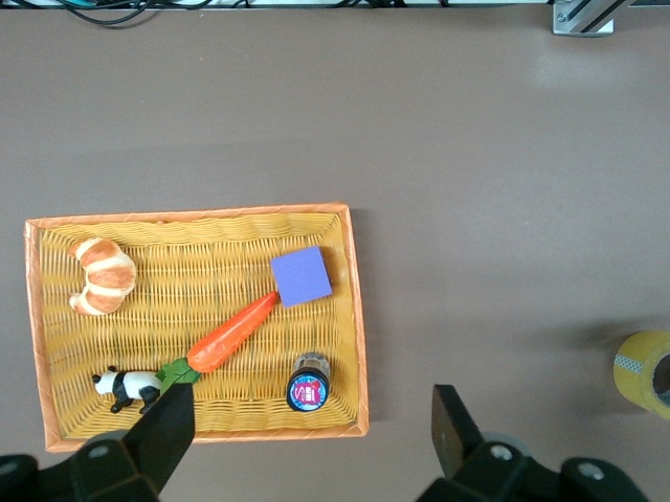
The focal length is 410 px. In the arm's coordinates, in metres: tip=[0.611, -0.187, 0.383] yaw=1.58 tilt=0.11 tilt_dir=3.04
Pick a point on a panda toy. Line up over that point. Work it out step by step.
Panda toy: at (126, 386)
Spot straight below the gripper: (328, 308)
Error right in the image ≈ -0.259 m
Error up in the image ≈ -0.093 m
Image right, in the arm's axes = (cos(yaw), sin(yaw)) = (cos(1.58), sin(1.58)) = (-0.009, 1.000)
Image up, in the arm's axes = (-sin(yaw), cos(yaw)) = (-1.000, -0.009)
Move = error right × image right + error up × image up = -0.259 × (-0.009, 1.000) + (-0.093) × (-1.000, -0.009) = (0.095, -0.258) m
Target = tip + move = (0.611, -0.187) + (0.095, -0.258) = (0.706, -0.445) m
Distance to move = √(0.095² + (-0.258)²) = 0.275 m
Lined up to begin with (within 0.02 m)? 0.275 ≥ 0.02, so no
